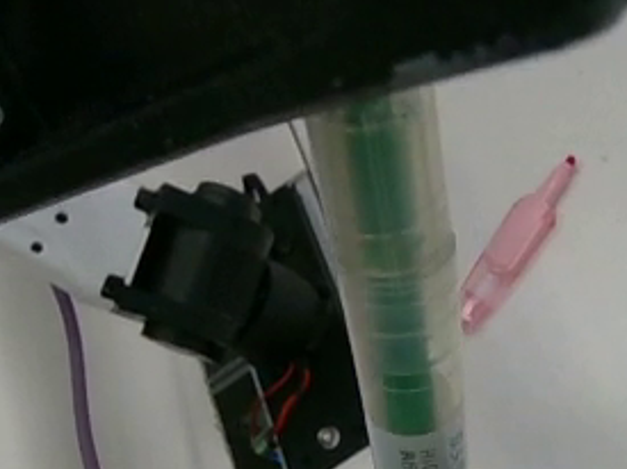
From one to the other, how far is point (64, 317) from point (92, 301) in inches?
9.76

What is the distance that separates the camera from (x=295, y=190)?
62.4 centimetres

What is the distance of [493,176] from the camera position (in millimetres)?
540

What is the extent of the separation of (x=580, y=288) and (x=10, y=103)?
0.427 metres

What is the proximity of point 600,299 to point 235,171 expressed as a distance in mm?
300

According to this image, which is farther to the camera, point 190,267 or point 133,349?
point 133,349

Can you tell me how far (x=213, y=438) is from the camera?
592 millimetres

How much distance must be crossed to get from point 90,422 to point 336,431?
0.224 metres

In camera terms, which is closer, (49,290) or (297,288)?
(297,288)

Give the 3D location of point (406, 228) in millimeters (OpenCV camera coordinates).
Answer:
(8, 0, 80)

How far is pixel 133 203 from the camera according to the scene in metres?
0.464

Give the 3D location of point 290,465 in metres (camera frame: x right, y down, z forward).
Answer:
(-0.014, 0.141, 0.542)

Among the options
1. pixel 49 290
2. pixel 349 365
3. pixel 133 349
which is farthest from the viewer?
pixel 49 290

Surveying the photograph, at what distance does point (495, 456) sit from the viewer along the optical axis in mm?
471

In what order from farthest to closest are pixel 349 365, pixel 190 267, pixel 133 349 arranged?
pixel 133 349 > pixel 349 365 > pixel 190 267

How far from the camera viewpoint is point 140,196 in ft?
1.516

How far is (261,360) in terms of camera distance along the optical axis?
561mm

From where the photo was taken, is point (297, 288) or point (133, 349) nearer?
point (297, 288)

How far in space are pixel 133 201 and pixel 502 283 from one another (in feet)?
0.669

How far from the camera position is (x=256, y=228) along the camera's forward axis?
0.488m

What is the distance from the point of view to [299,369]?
55.9 cm

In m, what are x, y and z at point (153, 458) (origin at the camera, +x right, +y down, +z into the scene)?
(-0.108, 0.153, 0.616)
